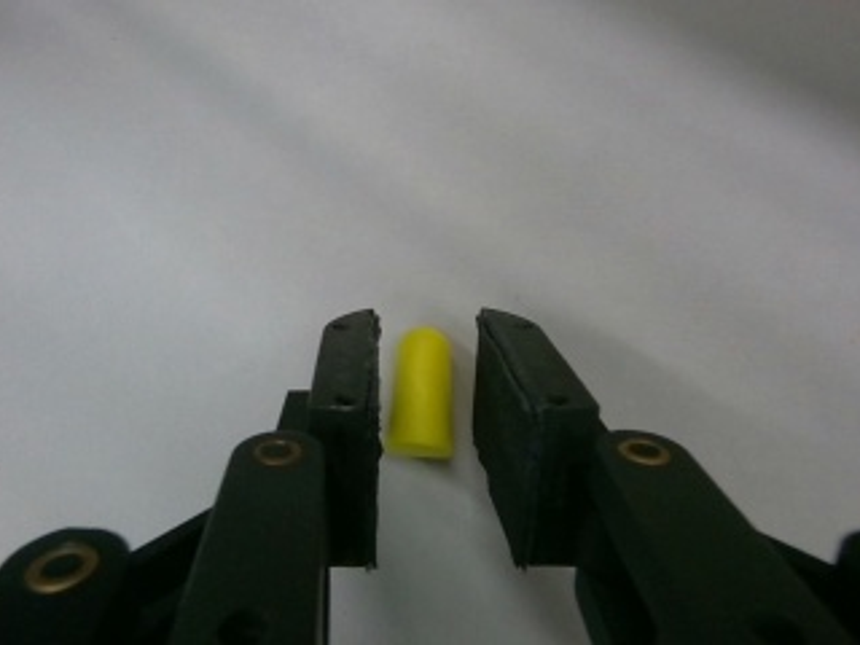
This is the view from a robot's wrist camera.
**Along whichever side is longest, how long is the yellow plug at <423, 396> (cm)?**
2.4 centimeters.

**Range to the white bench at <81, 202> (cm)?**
14.3 centimeters.

